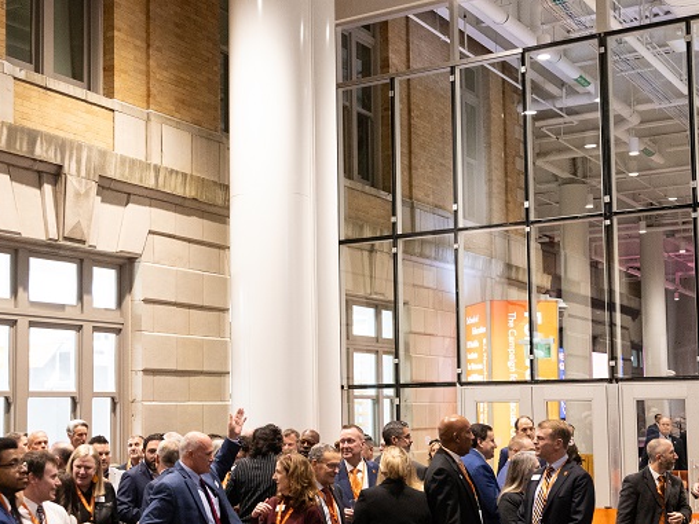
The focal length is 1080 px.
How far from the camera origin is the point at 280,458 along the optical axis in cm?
670

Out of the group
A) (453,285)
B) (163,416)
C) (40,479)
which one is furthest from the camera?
(453,285)

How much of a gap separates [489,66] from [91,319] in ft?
22.8

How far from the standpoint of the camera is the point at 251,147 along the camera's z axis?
13586mm

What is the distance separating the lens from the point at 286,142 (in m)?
13.7

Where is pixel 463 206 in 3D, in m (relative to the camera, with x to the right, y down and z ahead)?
(1.63, -0.78, 15.79)

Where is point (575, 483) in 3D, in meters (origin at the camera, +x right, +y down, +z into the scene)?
(1.42, 1.39, 6.79)

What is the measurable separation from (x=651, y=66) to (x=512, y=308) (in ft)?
12.5

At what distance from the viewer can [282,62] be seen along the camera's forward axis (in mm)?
13793

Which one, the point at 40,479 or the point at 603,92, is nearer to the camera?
the point at 40,479

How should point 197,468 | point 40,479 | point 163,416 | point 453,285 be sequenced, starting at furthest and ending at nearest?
point 453,285 > point 163,416 > point 197,468 > point 40,479

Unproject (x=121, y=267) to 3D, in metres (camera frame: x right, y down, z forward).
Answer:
(-2.81, 0.07, 13.20)

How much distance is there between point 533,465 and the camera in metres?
7.32

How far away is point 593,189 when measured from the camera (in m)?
14.7

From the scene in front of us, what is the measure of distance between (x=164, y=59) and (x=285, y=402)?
4.65m

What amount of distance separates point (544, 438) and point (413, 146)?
1010cm

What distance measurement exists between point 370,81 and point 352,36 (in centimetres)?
115

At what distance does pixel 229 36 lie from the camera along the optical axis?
15.0m

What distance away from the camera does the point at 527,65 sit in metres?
15.4

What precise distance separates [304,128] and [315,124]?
2.28 ft

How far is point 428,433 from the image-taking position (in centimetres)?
1539

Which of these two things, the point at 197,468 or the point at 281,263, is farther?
the point at 281,263
